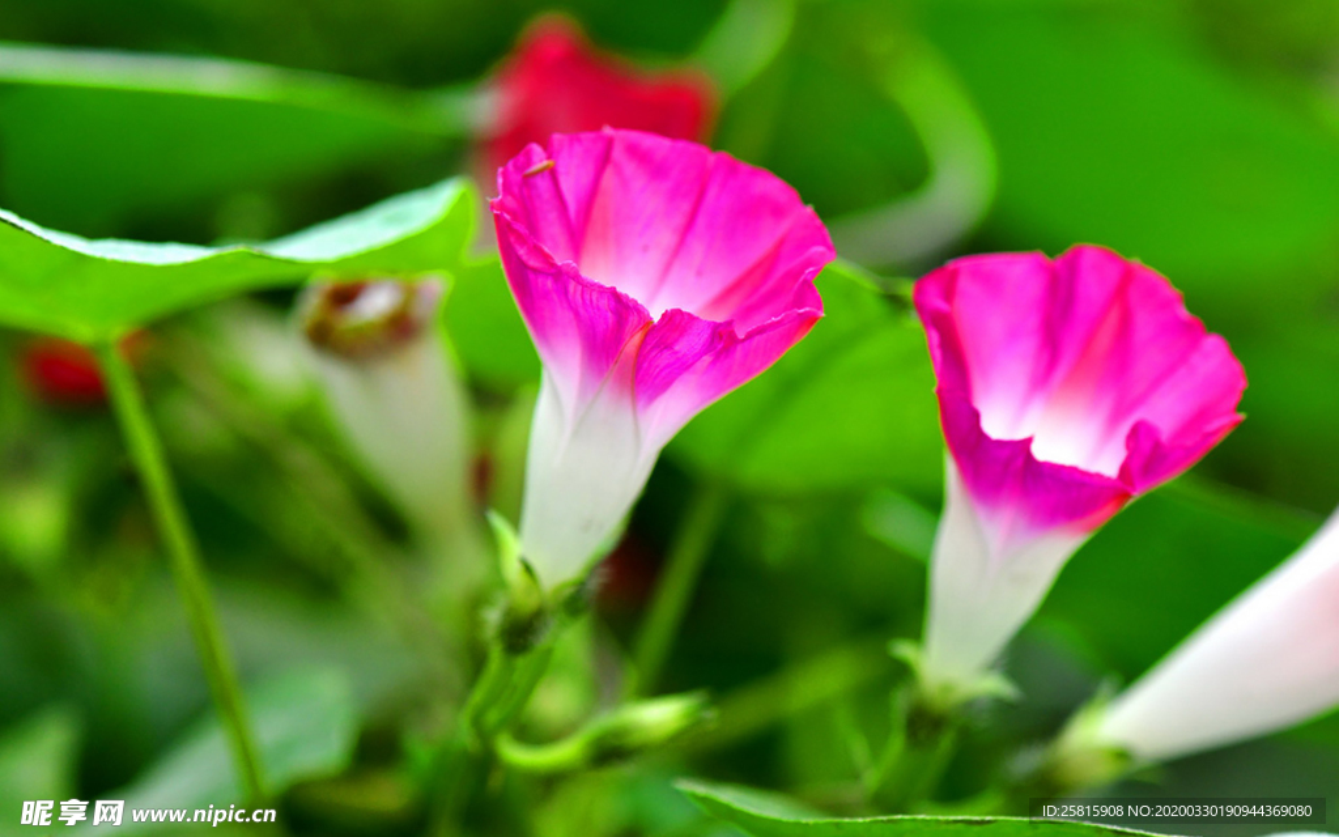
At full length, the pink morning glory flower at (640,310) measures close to 5.6 cm.
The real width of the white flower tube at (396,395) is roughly 2.0 cm.
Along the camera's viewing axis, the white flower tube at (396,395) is 28.3 cm out.
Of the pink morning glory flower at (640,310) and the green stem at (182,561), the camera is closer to the pink morning glory flower.
